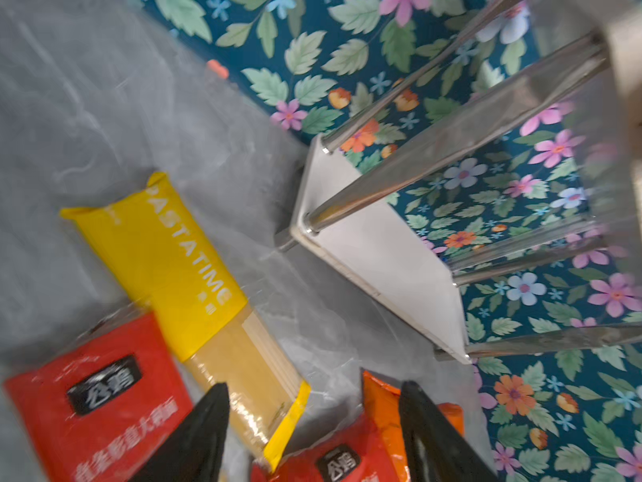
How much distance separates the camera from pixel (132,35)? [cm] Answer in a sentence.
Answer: The estimated depth of pixel (132,35) from the camera is 32.8cm.
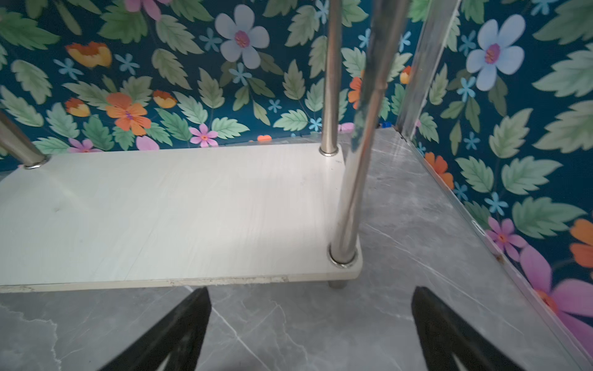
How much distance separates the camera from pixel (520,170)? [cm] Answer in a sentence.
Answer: The estimated depth of pixel (520,170) from the camera is 29.1cm.
